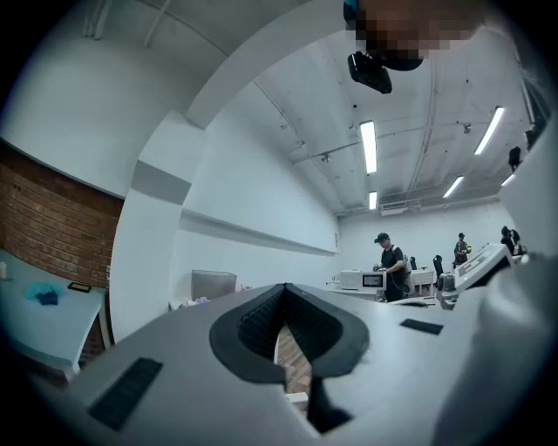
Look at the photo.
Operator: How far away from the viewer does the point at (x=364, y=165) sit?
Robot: 2.49 metres.
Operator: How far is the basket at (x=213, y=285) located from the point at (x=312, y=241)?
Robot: 2.27 metres.
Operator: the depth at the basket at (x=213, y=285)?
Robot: 0.87 metres.
